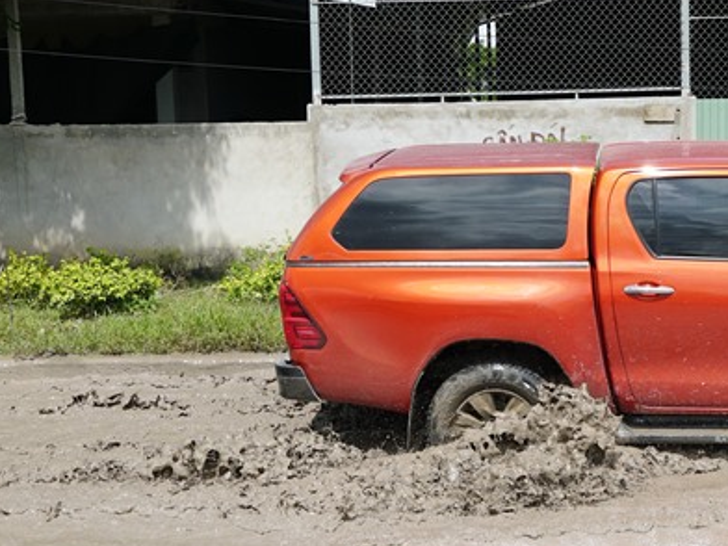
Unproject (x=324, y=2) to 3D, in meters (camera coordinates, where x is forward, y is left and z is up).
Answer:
(16.15, 0.45, 3.23)

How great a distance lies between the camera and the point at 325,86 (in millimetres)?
16440

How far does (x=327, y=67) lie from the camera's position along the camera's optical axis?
52.3ft

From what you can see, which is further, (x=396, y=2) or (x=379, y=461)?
(x=396, y=2)

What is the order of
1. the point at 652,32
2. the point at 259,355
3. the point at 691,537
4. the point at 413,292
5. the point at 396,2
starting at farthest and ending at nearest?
the point at 652,32 > the point at 396,2 > the point at 259,355 > the point at 413,292 > the point at 691,537

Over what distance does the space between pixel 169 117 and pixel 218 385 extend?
1016 centimetres

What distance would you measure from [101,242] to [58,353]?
13.7ft

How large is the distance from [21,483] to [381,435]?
197 centimetres

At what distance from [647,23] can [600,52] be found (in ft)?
2.38

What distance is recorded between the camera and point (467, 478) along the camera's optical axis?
645cm

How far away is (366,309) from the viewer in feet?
22.6

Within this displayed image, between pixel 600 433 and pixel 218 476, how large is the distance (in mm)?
2050

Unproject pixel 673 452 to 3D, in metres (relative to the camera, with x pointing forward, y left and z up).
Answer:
(6.80, -1.64, -0.96)

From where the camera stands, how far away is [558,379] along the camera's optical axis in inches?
266

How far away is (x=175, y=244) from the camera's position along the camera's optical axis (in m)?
15.0

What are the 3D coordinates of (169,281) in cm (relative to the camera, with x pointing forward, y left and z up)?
(1497, 212, -11)

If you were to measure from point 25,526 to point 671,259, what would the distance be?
3437mm

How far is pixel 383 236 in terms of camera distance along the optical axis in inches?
277

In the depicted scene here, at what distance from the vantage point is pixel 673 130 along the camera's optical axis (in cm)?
1374

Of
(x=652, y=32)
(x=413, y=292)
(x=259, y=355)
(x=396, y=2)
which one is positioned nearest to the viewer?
(x=413, y=292)

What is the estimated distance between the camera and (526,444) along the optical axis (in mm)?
6534

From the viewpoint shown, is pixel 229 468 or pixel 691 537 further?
pixel 229 468
